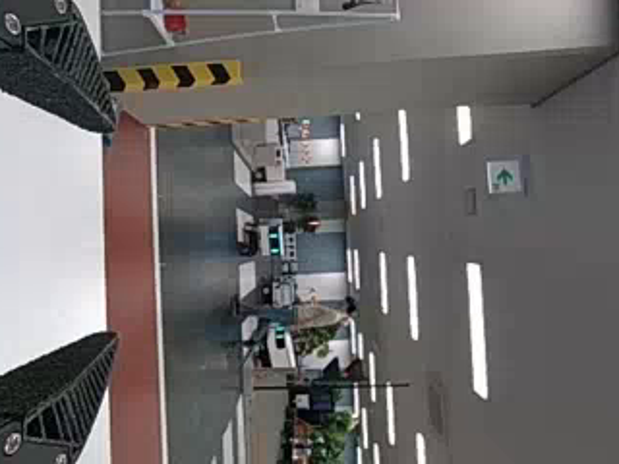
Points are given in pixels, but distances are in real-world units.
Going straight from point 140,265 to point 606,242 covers 2.79 m.
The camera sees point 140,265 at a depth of 2.80 m.
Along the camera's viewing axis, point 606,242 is 2.34 m out.
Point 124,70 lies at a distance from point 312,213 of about 8.30 m.
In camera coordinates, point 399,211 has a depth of 7.15 m.
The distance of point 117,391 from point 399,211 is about 5.57 m.
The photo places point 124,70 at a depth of 2.14 m.
